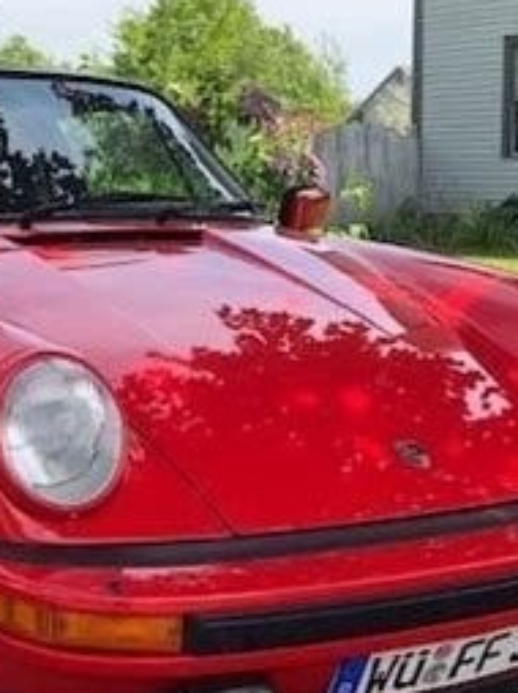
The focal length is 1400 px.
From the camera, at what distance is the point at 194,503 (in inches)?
96.6

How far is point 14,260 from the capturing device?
3.17 meters

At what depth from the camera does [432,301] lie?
3.32 meters

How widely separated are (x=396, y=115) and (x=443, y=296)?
37.0m

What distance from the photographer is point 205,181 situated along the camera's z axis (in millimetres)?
4252

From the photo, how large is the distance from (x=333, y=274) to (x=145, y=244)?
488 millimetres

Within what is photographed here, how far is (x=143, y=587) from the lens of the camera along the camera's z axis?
90.9 inches

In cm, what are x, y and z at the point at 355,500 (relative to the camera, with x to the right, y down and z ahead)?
(17, 28, 258)

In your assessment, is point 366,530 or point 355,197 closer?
point 366,530

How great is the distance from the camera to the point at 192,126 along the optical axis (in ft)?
14.7

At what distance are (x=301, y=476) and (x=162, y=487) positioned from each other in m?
0.27

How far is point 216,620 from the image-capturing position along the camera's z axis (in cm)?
231

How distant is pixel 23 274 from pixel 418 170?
16122 mm

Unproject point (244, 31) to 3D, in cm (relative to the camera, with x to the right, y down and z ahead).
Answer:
(-56, -1166, 5139)

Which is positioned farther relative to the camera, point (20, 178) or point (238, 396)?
point (20, 178)

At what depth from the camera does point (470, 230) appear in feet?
54.7

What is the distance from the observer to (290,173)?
11918 millimetres

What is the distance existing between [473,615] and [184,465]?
0.58m

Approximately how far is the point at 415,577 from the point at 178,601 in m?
0.44

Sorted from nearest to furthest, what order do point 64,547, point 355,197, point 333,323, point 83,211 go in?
point 64,547, point 333,323, point 83,211, point 355,197

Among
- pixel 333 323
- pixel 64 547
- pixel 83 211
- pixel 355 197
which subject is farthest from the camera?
pixel 355 197

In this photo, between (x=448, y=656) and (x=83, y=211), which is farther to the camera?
(x=83, y=211)

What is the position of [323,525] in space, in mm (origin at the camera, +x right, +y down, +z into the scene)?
(111, 316, 2517)
